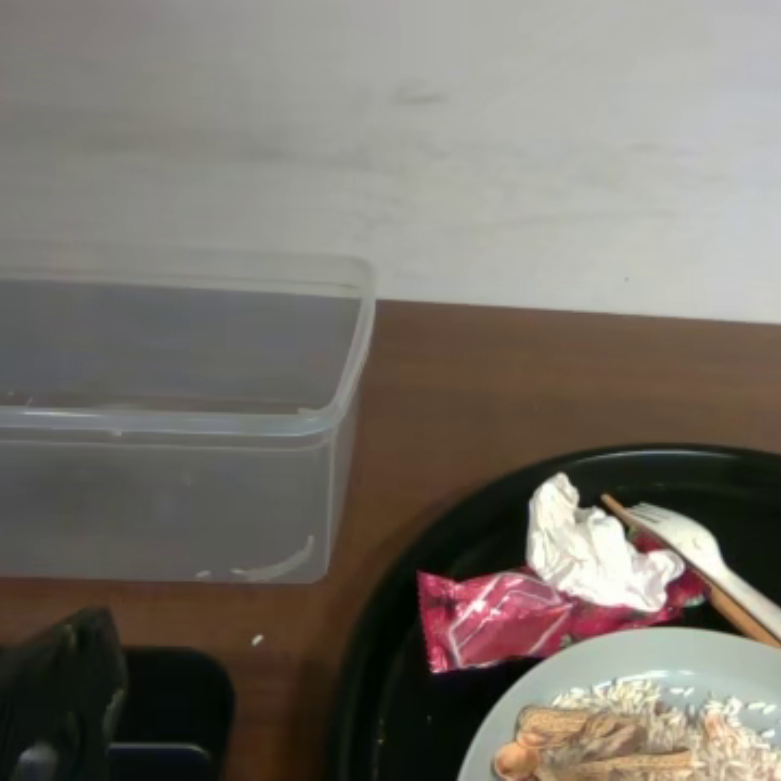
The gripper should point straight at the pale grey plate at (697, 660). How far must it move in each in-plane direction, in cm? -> 9.3 centimetres to the right; 15.2 centimetres down
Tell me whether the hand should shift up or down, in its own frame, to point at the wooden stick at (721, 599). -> Down
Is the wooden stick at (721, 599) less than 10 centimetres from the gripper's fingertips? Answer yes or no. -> No
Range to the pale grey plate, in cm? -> 28.6 centimetres
